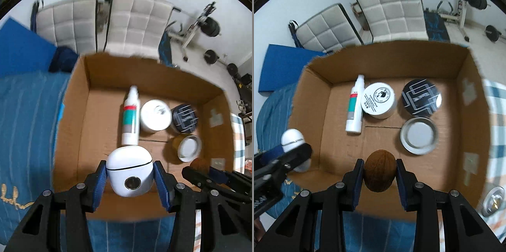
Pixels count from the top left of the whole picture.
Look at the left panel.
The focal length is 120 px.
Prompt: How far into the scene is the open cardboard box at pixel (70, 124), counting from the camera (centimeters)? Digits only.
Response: 17.7

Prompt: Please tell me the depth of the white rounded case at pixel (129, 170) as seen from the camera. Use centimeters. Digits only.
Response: 9.9

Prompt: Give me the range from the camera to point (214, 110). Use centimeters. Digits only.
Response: 25.4

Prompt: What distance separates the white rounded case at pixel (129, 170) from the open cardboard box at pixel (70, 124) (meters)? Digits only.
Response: 0.129

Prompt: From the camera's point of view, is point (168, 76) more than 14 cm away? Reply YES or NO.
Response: YES.

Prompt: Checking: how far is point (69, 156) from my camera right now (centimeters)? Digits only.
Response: 17.7

